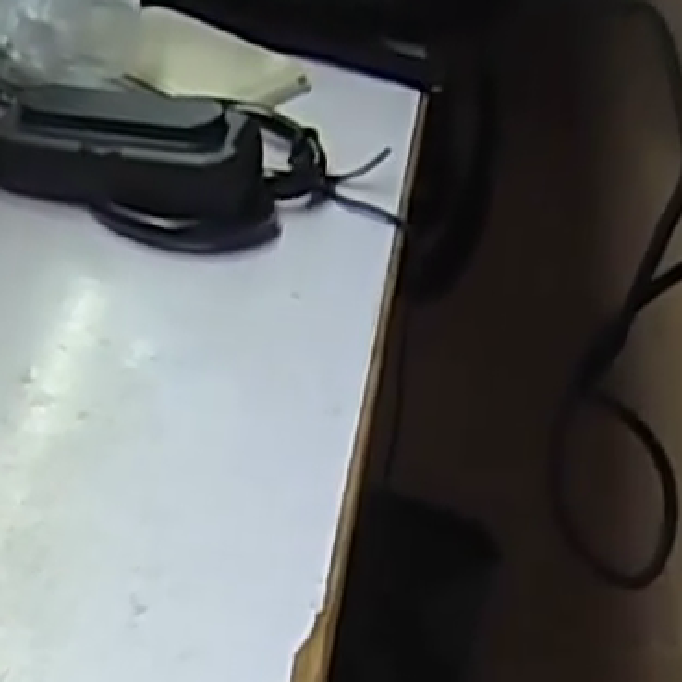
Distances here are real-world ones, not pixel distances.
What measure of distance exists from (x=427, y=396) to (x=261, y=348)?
0.284 m

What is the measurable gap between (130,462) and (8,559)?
5.3 centimetres

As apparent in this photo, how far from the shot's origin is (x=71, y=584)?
1.057 ft

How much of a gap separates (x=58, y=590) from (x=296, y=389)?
116 millimetres

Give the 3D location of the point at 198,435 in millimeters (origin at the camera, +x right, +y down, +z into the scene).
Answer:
(-45, 30, 381)

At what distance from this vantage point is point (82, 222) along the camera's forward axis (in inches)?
18.09

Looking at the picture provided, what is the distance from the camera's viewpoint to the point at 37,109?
454mm

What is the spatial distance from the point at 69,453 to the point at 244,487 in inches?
2.15

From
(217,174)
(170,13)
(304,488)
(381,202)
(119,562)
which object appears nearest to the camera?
(119,562)

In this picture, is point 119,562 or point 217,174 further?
point 217,174

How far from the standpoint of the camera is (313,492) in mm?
367

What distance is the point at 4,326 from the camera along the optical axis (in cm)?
40.5

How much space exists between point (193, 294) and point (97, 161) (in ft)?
0.222

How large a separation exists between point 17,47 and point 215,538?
10.79 inches

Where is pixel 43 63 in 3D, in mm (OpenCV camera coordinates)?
(-130, -122, 513)

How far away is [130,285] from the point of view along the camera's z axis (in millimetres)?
431

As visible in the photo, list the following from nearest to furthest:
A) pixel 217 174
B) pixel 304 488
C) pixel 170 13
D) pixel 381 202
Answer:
pixel 304 488 < pixel 217 174 < pixel 381 202 < pixel 170 13

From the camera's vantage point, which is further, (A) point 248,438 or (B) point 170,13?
(B) point 170,13

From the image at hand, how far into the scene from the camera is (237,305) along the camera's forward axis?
1.421 feet

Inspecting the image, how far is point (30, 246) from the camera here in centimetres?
44.6

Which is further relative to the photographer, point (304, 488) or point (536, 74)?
point (536, 74)

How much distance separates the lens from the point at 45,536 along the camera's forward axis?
0.332 meters

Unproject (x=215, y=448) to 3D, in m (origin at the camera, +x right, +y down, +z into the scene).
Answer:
(-0.040, 0.034, 0.378)
